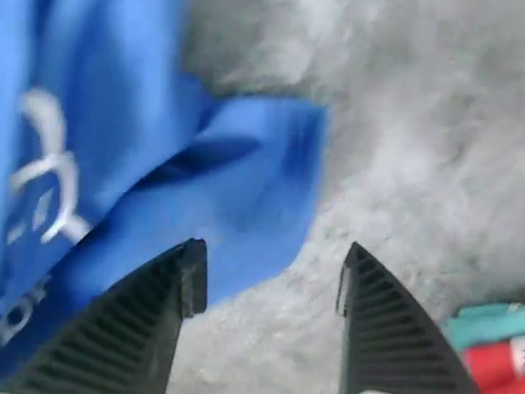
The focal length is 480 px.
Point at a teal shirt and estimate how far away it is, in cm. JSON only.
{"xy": [514, 328], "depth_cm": 18.3}
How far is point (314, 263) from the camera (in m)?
0.19
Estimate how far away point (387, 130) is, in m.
0.16
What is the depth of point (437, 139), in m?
0.16
